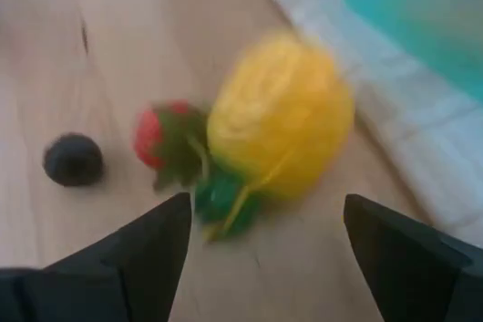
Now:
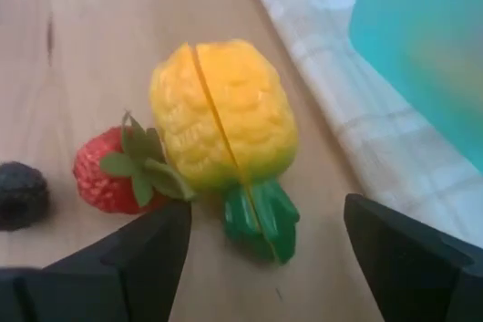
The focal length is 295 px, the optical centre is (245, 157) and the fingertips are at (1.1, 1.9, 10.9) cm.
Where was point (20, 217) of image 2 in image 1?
[83, 174]
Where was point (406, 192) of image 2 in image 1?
[404, 122]
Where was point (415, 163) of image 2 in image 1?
[409, 98]
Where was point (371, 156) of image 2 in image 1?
[368, 94]
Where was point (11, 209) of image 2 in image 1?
[76, 167]
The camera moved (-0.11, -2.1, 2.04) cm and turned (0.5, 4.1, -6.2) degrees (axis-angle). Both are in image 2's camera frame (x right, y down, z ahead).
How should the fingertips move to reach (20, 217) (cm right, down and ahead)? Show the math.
In image 1: (83, 174)
Lens distortion: small
With the camera's turn undone = (83, 174) rotated by (-0.5, -4.1, 6.2) degrees = (53, 158)
Shift in y = 158 - 217 = -59 px
Pixels from centre = 158 - 157 = 1 px
Depth = (focal length · move down - pixels from centre · move ahead) / shift = (295 · (-2.1) - 1 · 2.04) / (-59) = (-619.5 - 2.04) / (-59) = -621.54 / (-59) = 10.5 cm
Right of the camera = (x - centre x) · depth / focal length = (20 - 245) · 10.5 / 295 = -8.0 cm
Down from the camera = (y - centre y) · depth / focal length = (217 - 157) · 10.5 / 295 = 2.1 cm
Offset = (right, down, depth) - fingertips = (-8.0, 2.1, 10.5) - (1.1, 1.9, 10.9) = (-9.1, 0.2, -0.4) cm
Is that point where the fingertips would close? no
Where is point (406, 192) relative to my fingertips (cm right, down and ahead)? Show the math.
In image 1: (404, 122)
Lens distortion: small
With the camera's turn undone = (404, 122) rotated by (-0.5, -4.1, 6.2) degrees = (380, 141)
Shift in y = 141 - 192 = -51 px
Pixels from centre = 141 - 157 = -16 px
Depth = (focal length · move down - pixels from centre · move ahead) / shift = (295 · (-2.1) - (-16) · 2.04) / (-51) = (-619.5 - (-32.64)) / (-51) = -586.86 / (-51) = 11.5 cm
Right of the camera = (x - centre x) · depth / focal length = (406 - 245) · 11.5 / 295 = 6.3 cm
Down from the camera = (y - centre y) · depth / focal length = (192 - 157) · 11.5 / 295 = 1.4 cm
Offset = (right, down, depth) - fingertips = (6.3, 1.4, 11.5) - (1.1, 1.9, 10.9) = (5.2, -0.5, 0.6) cm
Is that point where the fingertips would close? no
